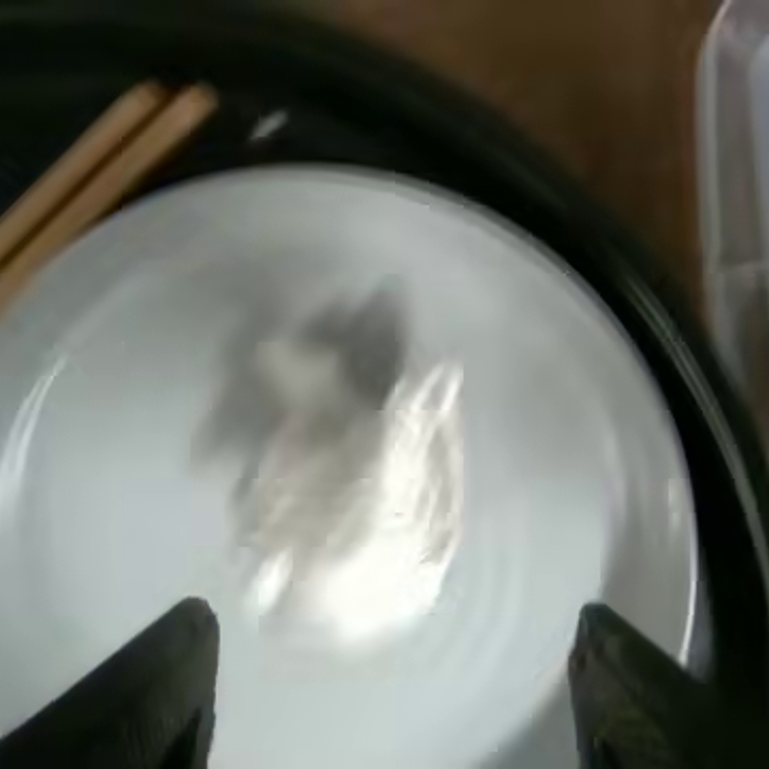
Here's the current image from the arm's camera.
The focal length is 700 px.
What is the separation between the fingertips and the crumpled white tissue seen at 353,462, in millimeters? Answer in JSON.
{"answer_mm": 86}
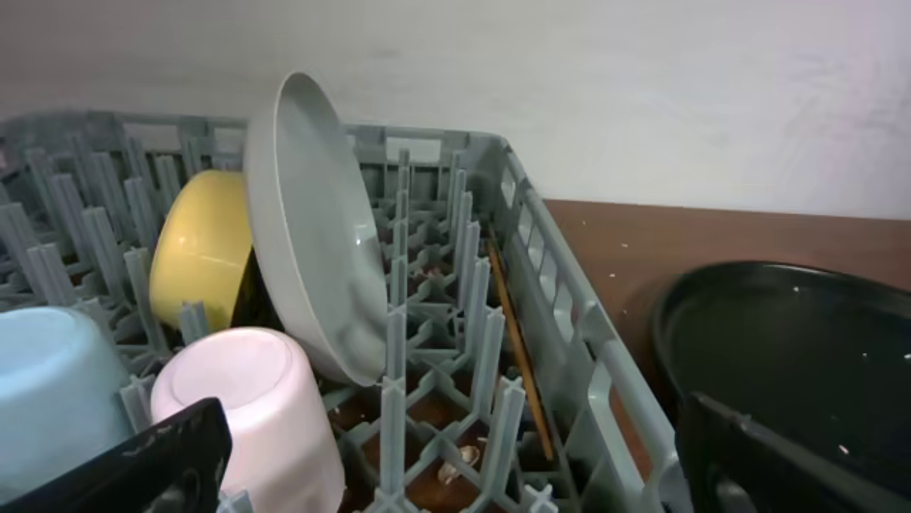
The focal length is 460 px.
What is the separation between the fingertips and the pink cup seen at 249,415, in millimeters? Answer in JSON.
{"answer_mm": 116}
